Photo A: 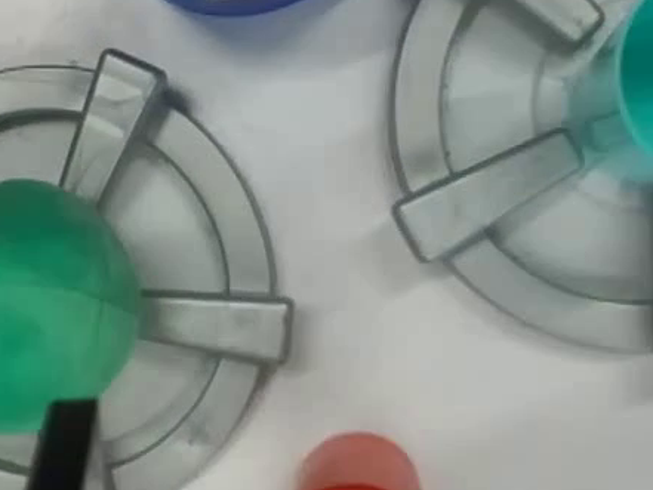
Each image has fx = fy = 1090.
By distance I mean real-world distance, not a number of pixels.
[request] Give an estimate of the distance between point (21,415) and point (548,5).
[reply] 16.5 centimeters
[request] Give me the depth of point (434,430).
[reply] 31.1 centimeters
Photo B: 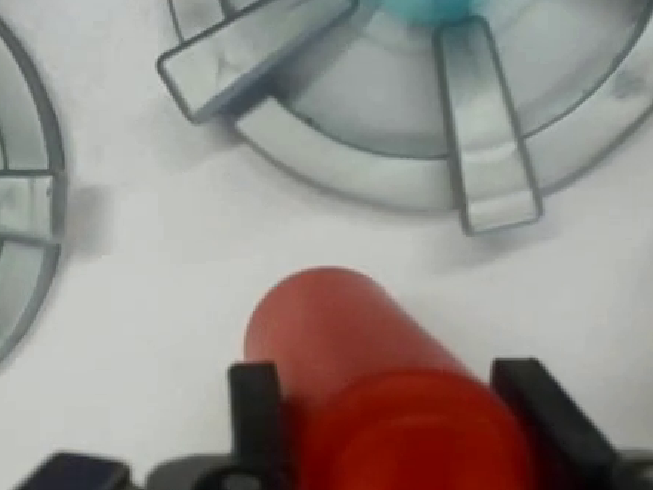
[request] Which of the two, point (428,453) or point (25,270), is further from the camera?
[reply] point (25,270)
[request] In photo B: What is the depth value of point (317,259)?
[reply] 28.2 centimeters
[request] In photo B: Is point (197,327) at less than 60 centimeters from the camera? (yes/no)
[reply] yes
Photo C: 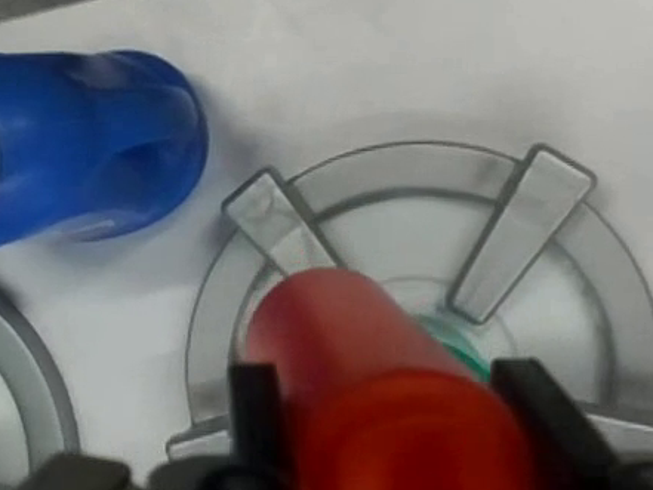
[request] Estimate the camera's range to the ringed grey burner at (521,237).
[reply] 29.0 centimeters
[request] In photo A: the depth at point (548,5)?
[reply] 28.5 centimeters
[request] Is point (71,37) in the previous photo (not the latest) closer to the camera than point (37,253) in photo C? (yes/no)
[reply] yes
